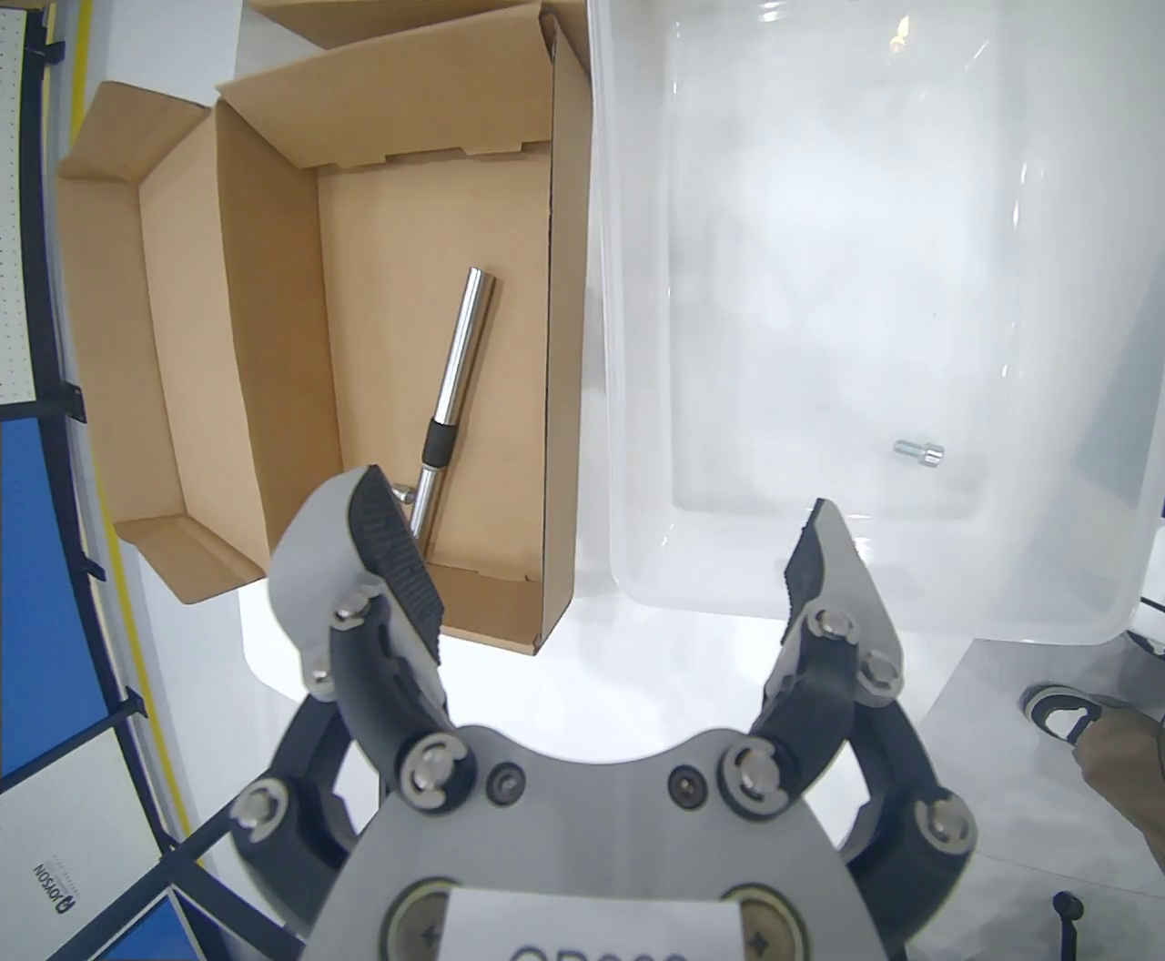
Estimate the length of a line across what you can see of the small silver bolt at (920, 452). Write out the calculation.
True size ≈ 2.5 cm
Endpoints: (894, 446), (942, 458)
Apparent size = √((942 − 894)² + (458 − 446)²) = 49 px
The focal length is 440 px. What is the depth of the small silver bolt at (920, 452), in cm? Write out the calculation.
Depth = focal length × true size ÷ apparent size = 440 × 2.5 ÷ 49 = 22.4 cm
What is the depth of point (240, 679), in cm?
146.9
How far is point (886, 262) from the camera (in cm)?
20.7
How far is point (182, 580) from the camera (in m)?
0.318
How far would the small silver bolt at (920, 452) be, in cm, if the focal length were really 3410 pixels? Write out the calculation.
Depth = focal length × true size ÷ apparent size = 3410 × 2.5 ÷ 49 = 174.0 cm
